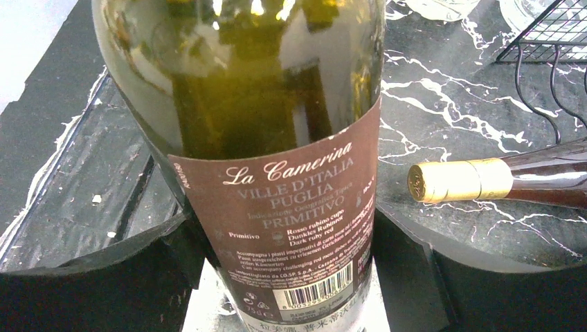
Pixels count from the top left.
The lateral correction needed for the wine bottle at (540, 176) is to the right.
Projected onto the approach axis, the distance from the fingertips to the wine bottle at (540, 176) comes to five centimetres.
